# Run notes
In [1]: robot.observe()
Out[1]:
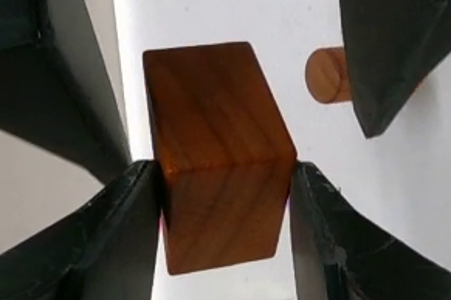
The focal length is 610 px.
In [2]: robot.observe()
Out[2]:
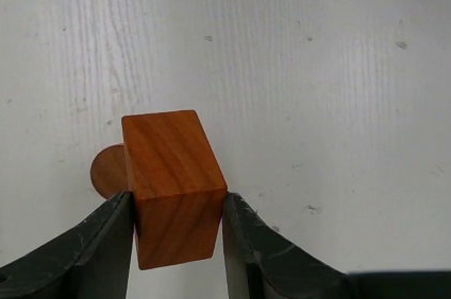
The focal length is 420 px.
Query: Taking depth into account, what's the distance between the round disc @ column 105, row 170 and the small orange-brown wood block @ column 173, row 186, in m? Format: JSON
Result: {"answer_m": 0.080}
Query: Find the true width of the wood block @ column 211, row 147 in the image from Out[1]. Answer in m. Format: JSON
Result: {"answer_m": 0.030}
